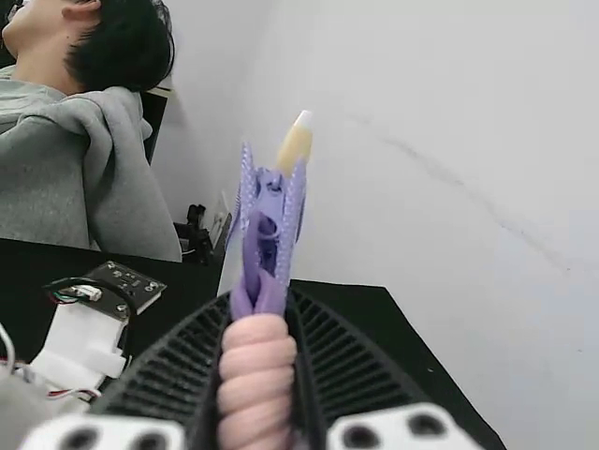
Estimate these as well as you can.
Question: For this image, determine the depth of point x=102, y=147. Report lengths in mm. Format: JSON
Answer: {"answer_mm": 538}

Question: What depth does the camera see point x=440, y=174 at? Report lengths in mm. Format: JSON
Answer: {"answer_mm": 747}

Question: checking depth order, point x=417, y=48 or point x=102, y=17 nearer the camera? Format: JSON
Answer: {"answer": "point x=102, y=17"}

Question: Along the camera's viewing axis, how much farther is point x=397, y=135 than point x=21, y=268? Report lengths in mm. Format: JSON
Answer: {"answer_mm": 375}

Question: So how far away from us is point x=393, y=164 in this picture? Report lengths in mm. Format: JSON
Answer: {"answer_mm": 842}

